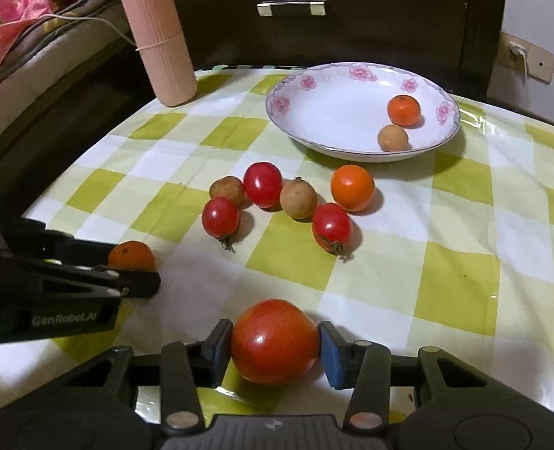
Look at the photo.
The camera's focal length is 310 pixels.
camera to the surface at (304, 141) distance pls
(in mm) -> 236 mm.
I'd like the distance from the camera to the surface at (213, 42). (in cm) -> 43.4 cm.
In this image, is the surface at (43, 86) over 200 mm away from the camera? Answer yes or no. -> Yes.
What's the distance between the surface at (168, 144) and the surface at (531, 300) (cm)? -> 35.8 cm.
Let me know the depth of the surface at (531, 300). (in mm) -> 154 mm.
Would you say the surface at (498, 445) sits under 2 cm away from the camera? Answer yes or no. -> No.
